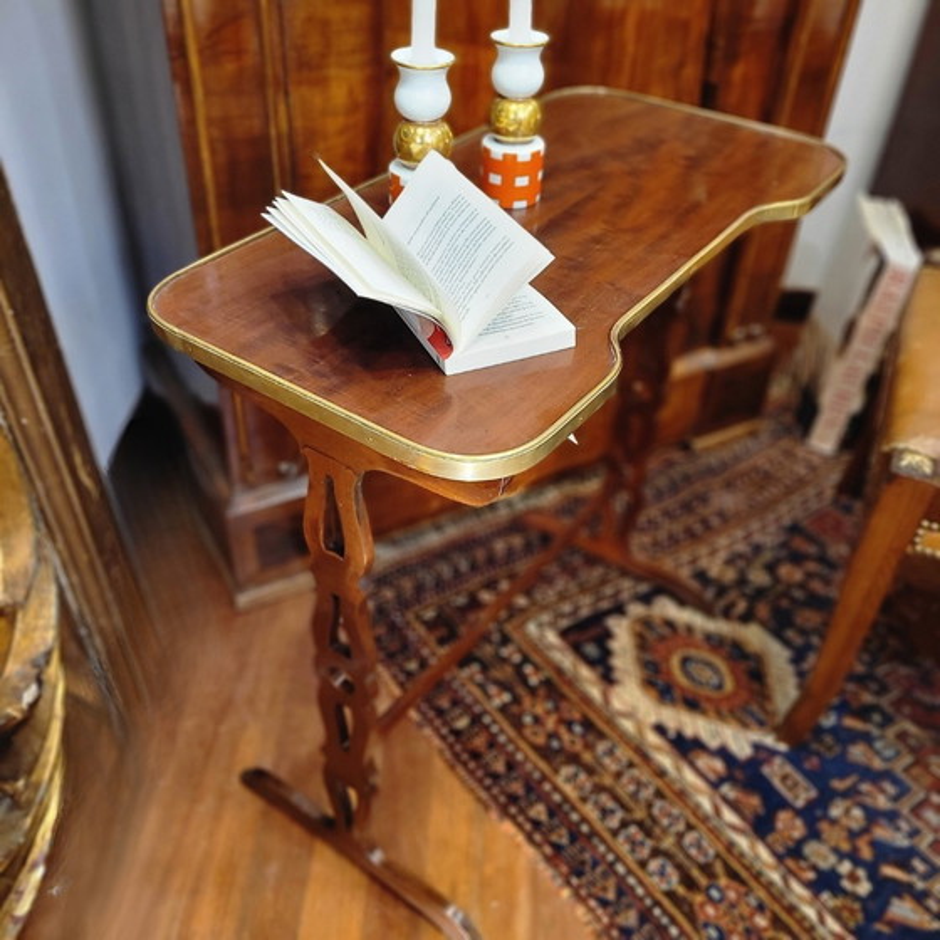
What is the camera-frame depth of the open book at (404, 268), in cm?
101.2
